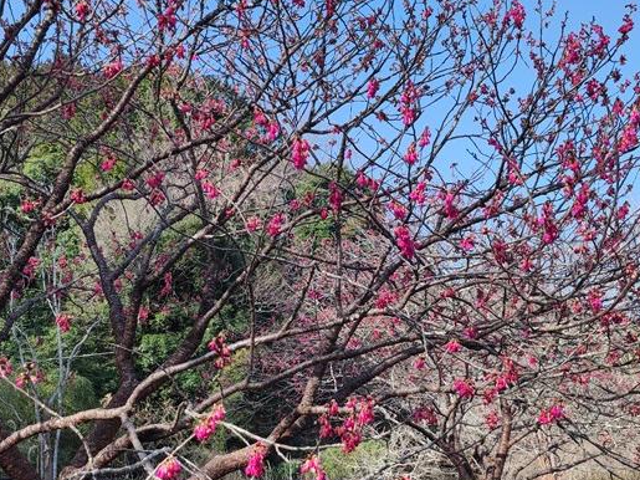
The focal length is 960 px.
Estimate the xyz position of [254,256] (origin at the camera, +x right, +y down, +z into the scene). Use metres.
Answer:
(-0.35, 0.09, 5.07)

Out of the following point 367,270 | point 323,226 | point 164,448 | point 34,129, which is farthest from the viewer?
point 323,226

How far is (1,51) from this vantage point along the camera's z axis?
4707 mm

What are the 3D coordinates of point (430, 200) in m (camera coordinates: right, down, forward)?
(0.63, -0.22, 5.42)

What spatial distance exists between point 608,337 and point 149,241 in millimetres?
3038

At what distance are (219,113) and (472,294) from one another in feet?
6.95

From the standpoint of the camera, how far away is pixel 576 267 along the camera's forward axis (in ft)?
17.5

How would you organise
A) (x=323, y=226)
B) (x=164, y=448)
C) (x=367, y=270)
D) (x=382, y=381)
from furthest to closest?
(x=382, y=381) → (x=323, y=226) → (x=367, y=270) → (x=164, y=448)

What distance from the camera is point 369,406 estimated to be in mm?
3909

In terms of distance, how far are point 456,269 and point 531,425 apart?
2675 millimetres

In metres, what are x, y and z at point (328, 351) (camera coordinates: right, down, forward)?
(0.05, 0.60, 5.11)

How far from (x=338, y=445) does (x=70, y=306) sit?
30.8ft

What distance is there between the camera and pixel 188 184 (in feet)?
20.0

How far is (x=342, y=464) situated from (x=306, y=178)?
942cm

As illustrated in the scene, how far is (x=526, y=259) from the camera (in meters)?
4.91

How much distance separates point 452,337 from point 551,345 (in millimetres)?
899

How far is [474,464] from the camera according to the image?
11.2 metres

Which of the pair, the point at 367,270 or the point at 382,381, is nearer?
the point at 367,270

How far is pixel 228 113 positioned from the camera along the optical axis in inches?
231

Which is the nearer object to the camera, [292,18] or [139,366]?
[292,18]

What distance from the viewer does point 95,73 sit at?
5898 millimetres

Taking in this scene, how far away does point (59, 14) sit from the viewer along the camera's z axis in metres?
5.01

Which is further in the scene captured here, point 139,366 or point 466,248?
point 139,366
